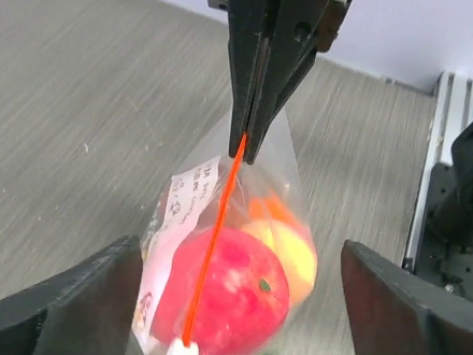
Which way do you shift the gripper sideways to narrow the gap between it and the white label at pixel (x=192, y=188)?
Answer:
Left
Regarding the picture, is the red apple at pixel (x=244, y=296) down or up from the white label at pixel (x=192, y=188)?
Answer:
Down
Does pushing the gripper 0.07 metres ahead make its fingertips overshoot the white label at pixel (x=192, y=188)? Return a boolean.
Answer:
False
